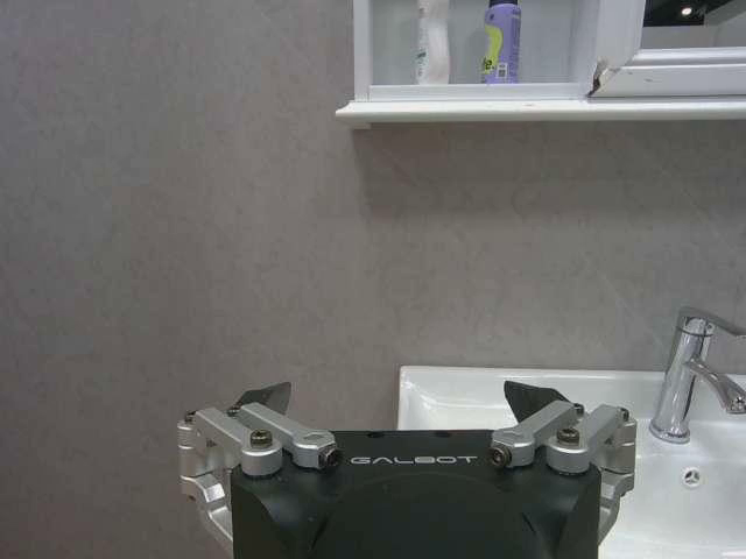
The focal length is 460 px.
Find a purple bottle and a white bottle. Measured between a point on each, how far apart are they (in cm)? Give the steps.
Purple bottle: pixel (508, 20), depth: about 55.0 cm
White bottle: pixel (434, 57), depth: about 56.0 cm
Difference in the image plane: about 9.8 cm
Depth difference = 56.0 - 55.0 = 1.0 cm
Straight-line distance = sqrt(difference in the image plane^2 + depth difference^2) = sqrt(9.8^2 + 1.0^2) = 9.9 cm
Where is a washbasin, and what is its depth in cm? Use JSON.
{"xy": [684, 511], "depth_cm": 61.4}
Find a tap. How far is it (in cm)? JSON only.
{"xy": [697, 325], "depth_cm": 59.8}
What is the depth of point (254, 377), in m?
0.778
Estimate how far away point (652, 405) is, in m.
0.697
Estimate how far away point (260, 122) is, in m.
0.675
